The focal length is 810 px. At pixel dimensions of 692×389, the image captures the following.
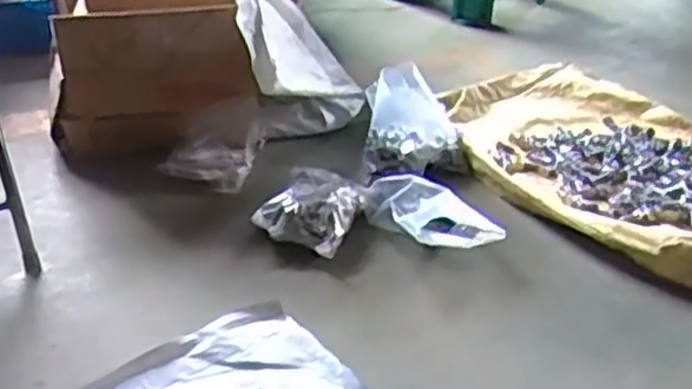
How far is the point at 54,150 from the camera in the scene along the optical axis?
4.775 ft

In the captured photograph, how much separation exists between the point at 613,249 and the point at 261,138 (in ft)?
2.131

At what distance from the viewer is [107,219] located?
131.5 centimetres

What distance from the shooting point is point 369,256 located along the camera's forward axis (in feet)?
4.121

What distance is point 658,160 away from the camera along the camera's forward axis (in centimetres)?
146.9

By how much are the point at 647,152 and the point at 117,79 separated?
0.955 metres

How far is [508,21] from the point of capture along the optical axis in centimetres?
194.7

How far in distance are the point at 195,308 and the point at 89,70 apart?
1.634 feet

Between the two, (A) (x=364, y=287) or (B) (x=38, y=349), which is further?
(A) (x=364, y=287)

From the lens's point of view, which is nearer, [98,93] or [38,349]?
[38,349]

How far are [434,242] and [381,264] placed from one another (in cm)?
9.1

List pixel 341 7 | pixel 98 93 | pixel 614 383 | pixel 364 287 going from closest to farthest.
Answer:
pixel 614 383 < pixel 364 287 < pixel 98 93 < pixel 341 7

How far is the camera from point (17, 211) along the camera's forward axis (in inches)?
46.20

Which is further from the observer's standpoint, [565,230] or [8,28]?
[8,28]

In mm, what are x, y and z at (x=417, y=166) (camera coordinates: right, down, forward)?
(119, -46, 1356)

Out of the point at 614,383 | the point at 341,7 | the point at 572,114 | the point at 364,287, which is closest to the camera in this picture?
the point at 614,383

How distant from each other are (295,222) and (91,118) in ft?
1.433

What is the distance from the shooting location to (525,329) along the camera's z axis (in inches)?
44.44

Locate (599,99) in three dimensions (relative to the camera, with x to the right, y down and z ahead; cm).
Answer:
(49.8, -18.6, 162.2)

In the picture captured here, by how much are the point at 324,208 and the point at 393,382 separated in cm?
30.2

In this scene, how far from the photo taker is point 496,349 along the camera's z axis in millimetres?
1105

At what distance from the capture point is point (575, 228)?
50.98 inches

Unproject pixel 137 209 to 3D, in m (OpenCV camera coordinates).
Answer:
(-0.350, 0.025, 1.351)
